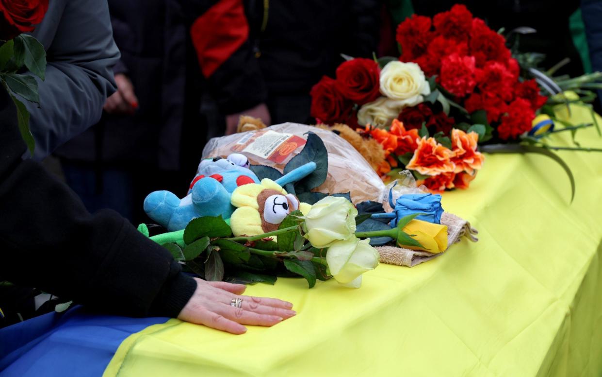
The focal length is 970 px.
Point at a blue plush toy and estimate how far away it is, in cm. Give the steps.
Position in the image: (210, 192)
Endpoints: (146, 214), (315, 162)
Span in the image = sqrt((315 - 146)^2 + (214 - 162)^2) = 177 px
True span ≈ 26.9 cm
Depth = focal length * true span / span in the image = 970 * 26.9 / 177 = 147.4 cm
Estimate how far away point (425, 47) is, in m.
2.236
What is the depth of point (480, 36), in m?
2.228
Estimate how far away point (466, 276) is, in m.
1.596
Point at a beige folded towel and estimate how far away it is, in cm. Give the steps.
Position in the image: (422, 257)
Endpoints: (382, 262), (474, 228)
Span in the image = sqrt((474 - 382)^2 + (262 - 228)^2) = 98 px
True span ≈ 15.6 cm
Depth = focal length * true span / span in the image = 970 * 15.6 / 98 = 154.4 cm
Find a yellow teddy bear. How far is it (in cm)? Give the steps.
Position in the image: (262, 207)
Endpoints: (230, 217), (310, 204)
Span in the image = sqrt((310 - 230)^2 + (217 - 204)^2) = 81 px
True span ≈ 12.1 cm
Depth = focal length * true span / span in the image = 970 * 12.1 / 81 = 144.9 cm
